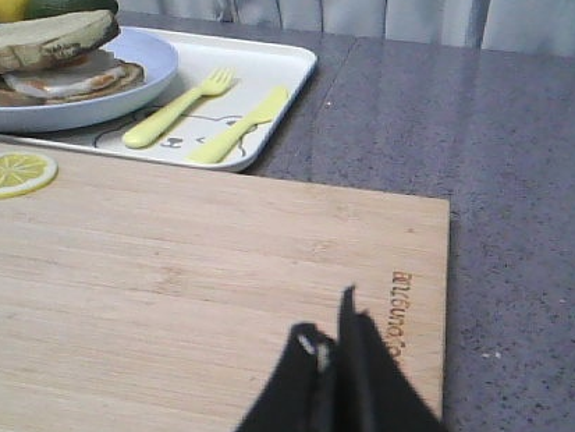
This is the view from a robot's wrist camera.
1. Need the camera-distance difference: the spot at (x=574, y=94) minus the spot at (x=433, y=322). Report lengths in cm. Format: JSON
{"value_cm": 30.4}
2. Need the camera-distance difference: the spot at (x=336, y=52) minus the spot at (x=54, y=375). Report lengths in cm. Format: JSON
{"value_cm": 42.3}
3. Need the camera-distance difference: the spot at (x=238, y=209) minus the spot at (x=306, y=429). Report lengths in cm. Format: JSON
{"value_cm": 34.4}
4. Along the viewing direction, how far away is the spot at (x=74, y=262), in cm? Format: JSON
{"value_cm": 37.9}
5. how far apart the spot at (x=336, y=52) and the spot at (x=433, y=322)
Report lengths in cm. Format: JSON
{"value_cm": 45.6}
6. how far between the spot at (x=74, y=262) and the spot at (x=238, y=209)
Report lengths in cm. Format: JSON
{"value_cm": 10.1}
7. Q: distance between the spot at (x=54, y=375) and the spot at (x=306, y=429), in cm? Format: JSON
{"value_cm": 25.4}
